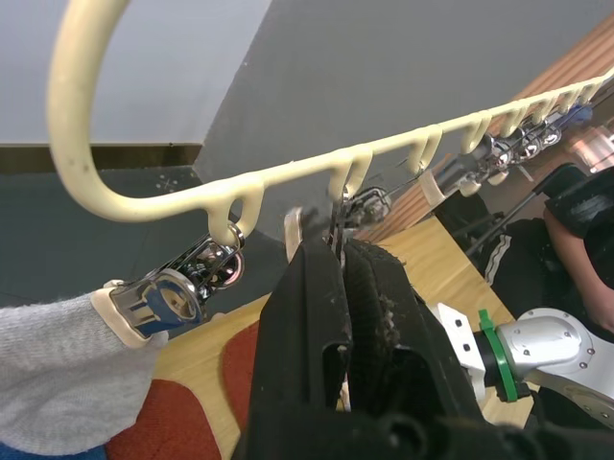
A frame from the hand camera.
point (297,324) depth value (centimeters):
7
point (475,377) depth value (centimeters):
32
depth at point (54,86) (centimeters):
7
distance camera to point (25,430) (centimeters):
19
